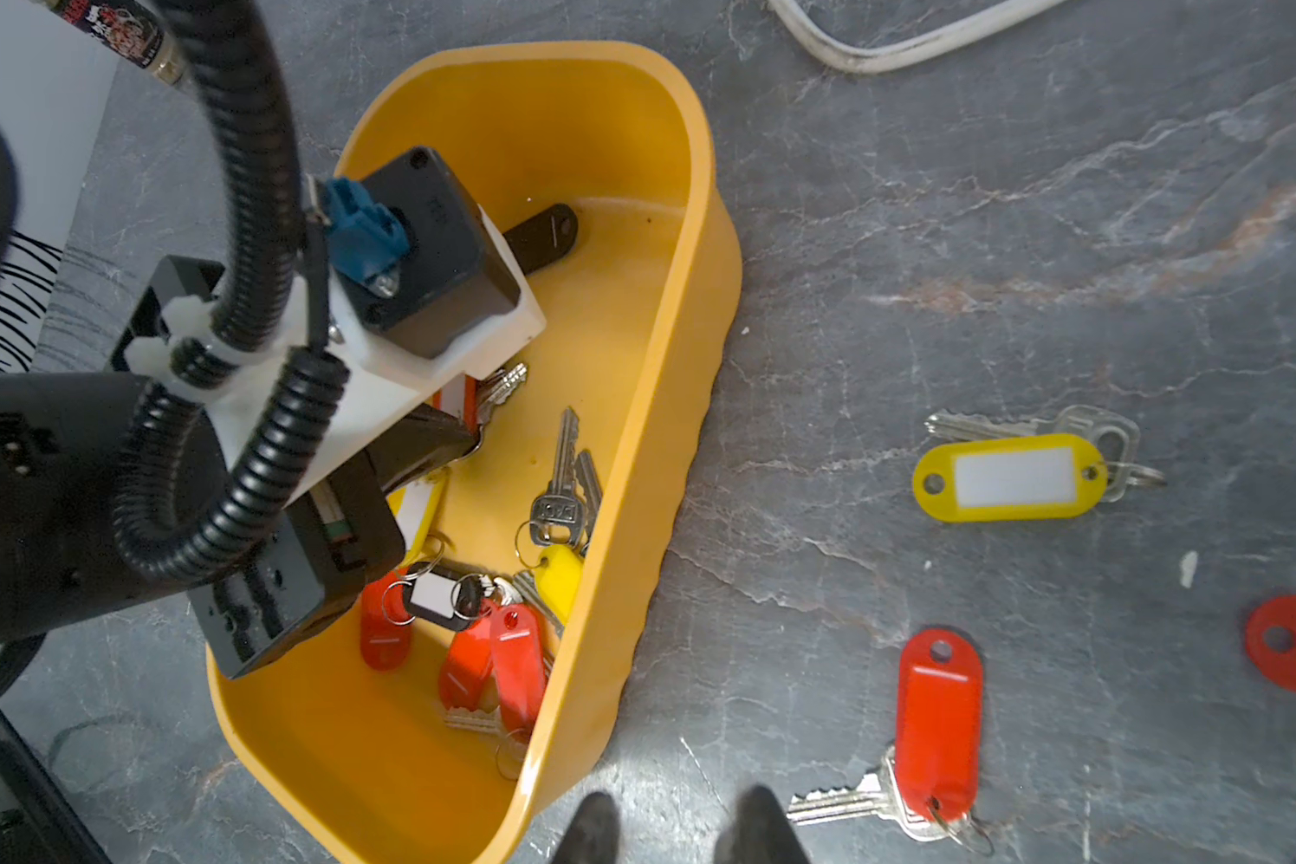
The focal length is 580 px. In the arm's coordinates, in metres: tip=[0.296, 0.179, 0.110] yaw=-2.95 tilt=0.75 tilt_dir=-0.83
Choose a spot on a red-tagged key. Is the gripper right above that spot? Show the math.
Red-tagged key: at (939, 696)
Going straight down, the gripper lands at: (819, 690)
Offset right in the picture ≈ 0.036 m
Offset up in the picture ≈ 0.002 m
Picture right, in the arm's axes = (cos(yaw), sin(yaw)) = (cos(-2.95), sin(-2.95)) = (-0.982, -0.190)
Picture up, in the arm's axes = (-sin(yaw), cos(yaw)) = (0.190, -0.982)
Move = offset right × picture right + offset up × picture up = 0.036 × (-0.982, -0.190) + 0.002 × (0.190, -0.982) = (-0.035, -0.009) m
Target = tip + move = (0.296, 0.179) + (-0.035, -0.009) = (0.261, 0.170) m
Length of the move = √((-0.035)² + (-0.009)²) = 0.036 m
Lined up (within 0.02 m)? 0.036 ≥ 0.02, so no
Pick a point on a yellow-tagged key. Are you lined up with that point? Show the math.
Yellow-tagged key: at (558, 573)
Going straight down, the gripper lands at: (819, 690)
Offset right in the picture ≈ -0.097 m
Offset up in the picture ≈ 0.034 m
Picture right, in the arm's axes = (cos(yaw), sin(yaw)) = (cos(-2.95), sin(-2.95)) = (-0.982, -0.190)
Picture up, in the arm's axes = (-sin(yaw), cos(yaw)) = (0.190, -0.982)
Move = offset right × picture right + offset up × picture up = -0.097 × (-0.982, -0.190) + 0.034 × (0.190, -0.982) = (0.102, -0.015) m
Target = tip + move = (0.296, 0.179) + (0.102, -0.015) = (0.398, 0.164) m
Length of the move = √(0.102² + (-0.015)²) = 0.103 m
Lined up (within 0.02 m)? 0.103 ≥ 0.02, so no
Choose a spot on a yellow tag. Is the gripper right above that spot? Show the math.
Yellow tag: at (1014, 479)
Going straight down, the gripper lands at: (819, 690)
Offset right in the picture ≈ 0.058 m
Offset up in the picture ≈ 0.060 m
Picture right, in the arm's axes = (cos(yaw), sin(yaw)) = (cos(-2.95), sin(-2.95)) = (-0.982, -0.190)
Picture up, in the arm's axes = (-sin(yaw), cos(yaw)) = (0.190, -0.982)
Move = offset right × picture right + offset up × picture up = 0.058 × (-0.982, -0.190) + 0.060 × (0.190, -0.982) = (-0.046, -0.070) m
Target = tip + move = (0.296, 0.179) + (-0.046, -0.070) = (0.250, 0.109) m
Length of the move = √((-0.046)² + (-0.070)²) = 0.084 m
Lined up (within 0.02 m)? 0.084 ≥ 0.02, so no
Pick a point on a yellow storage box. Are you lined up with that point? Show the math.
Yellow storage box: at (575, 121)
Going straight down, the gripper lands at: (819, 690)
Offset right in the picture ≈ -0.069 m
Offset up in the picture ≈ 0.179 m
Picture right, in the arm's axes = (cos(yaw), sin(yaw)) = (cos(-2.95), sin(-2.95)) = (-0.982, -0.190)
Picture up, in the arm's axes = (-sin(yaw), cos(yaw)) = (0.190, -0.982)
Move = offset right × picture right + offset up × picture up = -0.069 × (-0.982, -0.190) + 0.179 × (0.190, -0.982) = (0.102, -0.163) m
Target = tip + move = (0.296, 0.179) + (0.102, -0.163) = (0.398, 0.016) m
Length of the move = √(0.102² + (-0.163)²) = 0.192 m
Lined up (within 0.02 m)? 0.192 ≥ 0.02, so no
